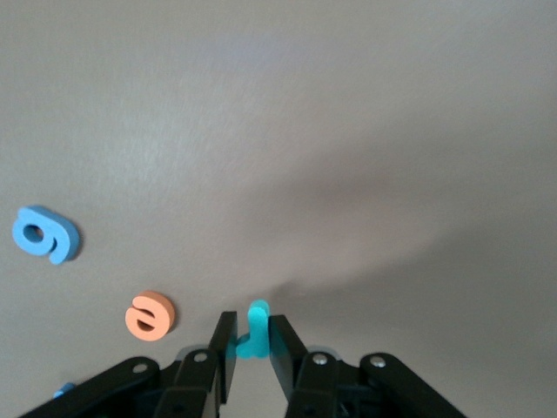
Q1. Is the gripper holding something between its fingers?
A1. Yes, there is a small teal piece between the gripper's fingertips.

Q2. Calculate the distance from the spot at (x=87, y=373) to the teal letter at pixel (x=257, y=332).
A2. I get 12.5 centimetres.

Q3. Looking at this photo, what's the depth of the spot at (x=93, y=46)?
A3. About 17.1 centimetres.

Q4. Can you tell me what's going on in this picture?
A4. A black gripper has a teal piece between its fingertips above a plain grey surface, with an orange character and blue pieces off to the left.

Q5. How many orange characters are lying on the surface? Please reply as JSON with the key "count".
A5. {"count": 1}

Q6. I'd like the distance from the camera to the spot at (x=518, y=246).
A6. Maybe 17.5 centimetres.

Q7. How far back from the lens is the teal letter at pixel (x=257, y=332)?
A7. About 15.2 centimetres.

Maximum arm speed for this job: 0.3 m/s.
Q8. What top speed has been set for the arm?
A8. 0.3 m/s

